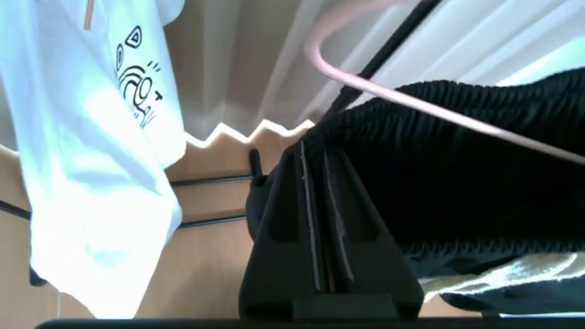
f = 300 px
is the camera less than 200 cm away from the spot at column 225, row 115 yep
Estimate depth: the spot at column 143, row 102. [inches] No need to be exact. approx. 21 in
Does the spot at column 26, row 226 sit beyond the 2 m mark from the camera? nope
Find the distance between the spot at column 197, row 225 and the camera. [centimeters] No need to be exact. approx. 113 cm
